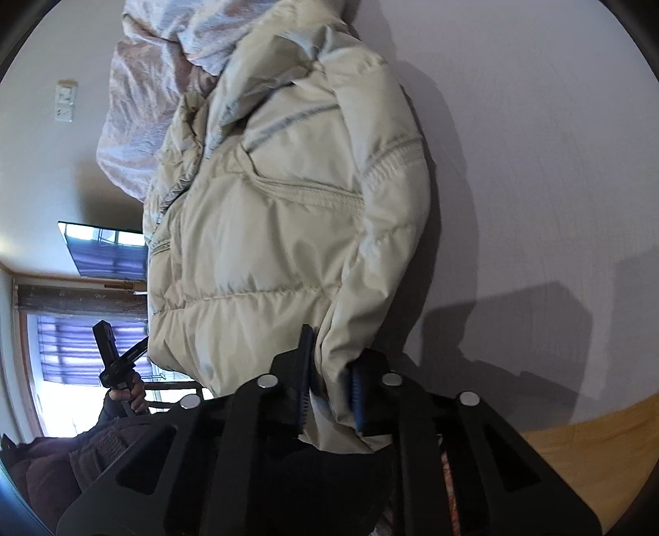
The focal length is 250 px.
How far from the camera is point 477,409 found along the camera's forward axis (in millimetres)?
61

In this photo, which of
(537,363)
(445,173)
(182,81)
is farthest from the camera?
(182,81)

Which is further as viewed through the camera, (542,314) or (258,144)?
(258,144)

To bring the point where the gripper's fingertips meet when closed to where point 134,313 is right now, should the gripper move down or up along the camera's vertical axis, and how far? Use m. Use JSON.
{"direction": "down", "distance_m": 0.581}

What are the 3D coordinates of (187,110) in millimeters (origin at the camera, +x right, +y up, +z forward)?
(-201, 224, 269)

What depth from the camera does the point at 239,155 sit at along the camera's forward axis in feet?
0.59

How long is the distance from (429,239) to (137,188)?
2.892ft

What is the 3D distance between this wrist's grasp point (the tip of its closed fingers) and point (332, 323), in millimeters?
37

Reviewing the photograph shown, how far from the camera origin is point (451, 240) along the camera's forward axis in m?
0.12

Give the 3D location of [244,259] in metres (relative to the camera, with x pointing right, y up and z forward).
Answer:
(-0.050, 0.005, 0.146)

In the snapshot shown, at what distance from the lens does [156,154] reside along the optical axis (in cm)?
51.6

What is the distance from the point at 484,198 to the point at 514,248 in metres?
0.03

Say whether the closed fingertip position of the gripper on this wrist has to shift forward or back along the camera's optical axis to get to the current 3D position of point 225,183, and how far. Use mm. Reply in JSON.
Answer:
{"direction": "forward", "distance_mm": 48}

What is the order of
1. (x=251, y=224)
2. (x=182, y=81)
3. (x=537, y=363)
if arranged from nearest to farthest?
1. (x=537, y=363)
2. (x=251, y=224)
3. (x=182, y=81)

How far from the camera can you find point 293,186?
0.470 ft

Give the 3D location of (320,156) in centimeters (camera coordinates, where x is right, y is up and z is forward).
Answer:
(-0.4, 6.4, 13.4)

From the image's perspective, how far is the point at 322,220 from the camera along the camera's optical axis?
13.1cm

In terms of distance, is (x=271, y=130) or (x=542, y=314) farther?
(x=271, y=130)

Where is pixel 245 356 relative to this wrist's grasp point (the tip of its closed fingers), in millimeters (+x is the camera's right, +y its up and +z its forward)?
(-50, -15, 8)

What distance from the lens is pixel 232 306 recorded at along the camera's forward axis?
0.509 feet

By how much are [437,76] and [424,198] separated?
4.06 inches

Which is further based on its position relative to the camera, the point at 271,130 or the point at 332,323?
the point at 271,130

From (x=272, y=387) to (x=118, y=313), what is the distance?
3850mm

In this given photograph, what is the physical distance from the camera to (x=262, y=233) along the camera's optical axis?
0.14 metres

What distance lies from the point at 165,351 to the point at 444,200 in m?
0.32

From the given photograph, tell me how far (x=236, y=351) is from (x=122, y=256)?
12.465 ft

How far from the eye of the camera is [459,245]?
0.12 metres
